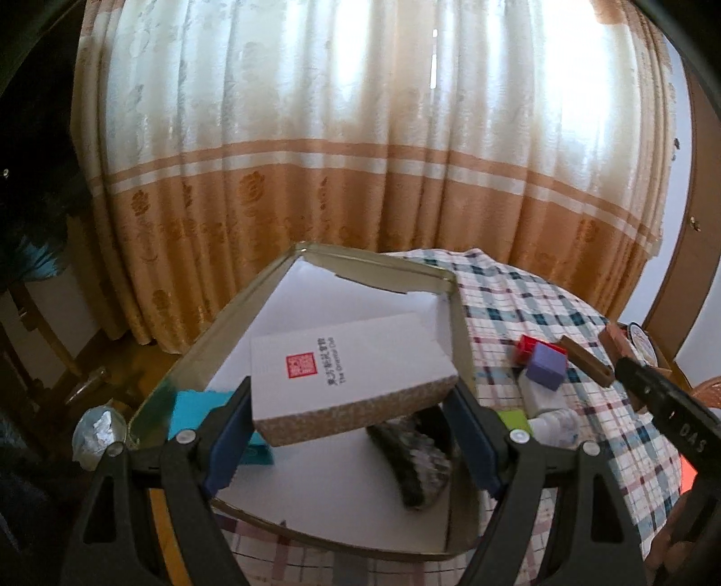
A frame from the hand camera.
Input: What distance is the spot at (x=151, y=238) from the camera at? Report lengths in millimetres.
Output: Roughly 671 millimetres
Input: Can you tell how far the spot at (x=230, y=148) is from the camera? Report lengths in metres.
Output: Roughly 0.511 metres
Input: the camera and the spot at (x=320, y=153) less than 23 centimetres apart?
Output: No
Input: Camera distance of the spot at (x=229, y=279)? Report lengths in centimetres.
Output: Roughly 75.9 centimetres
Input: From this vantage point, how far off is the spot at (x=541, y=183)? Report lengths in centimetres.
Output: Roughly 48.7 centimetres
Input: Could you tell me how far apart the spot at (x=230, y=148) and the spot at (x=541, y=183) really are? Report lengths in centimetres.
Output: Roughly 73.0 centimetres
